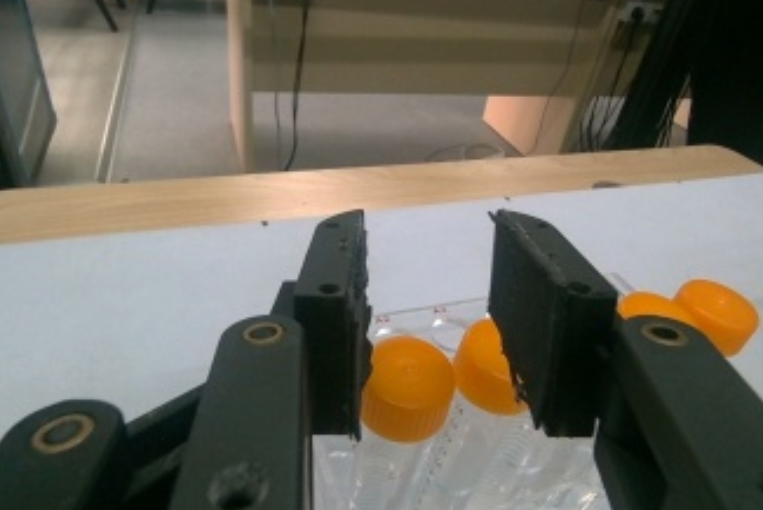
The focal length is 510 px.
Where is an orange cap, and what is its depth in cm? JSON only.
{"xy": [407, 393], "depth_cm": 10.0}
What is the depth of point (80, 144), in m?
1.776
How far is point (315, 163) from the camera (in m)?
1.854
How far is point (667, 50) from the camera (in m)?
1.334
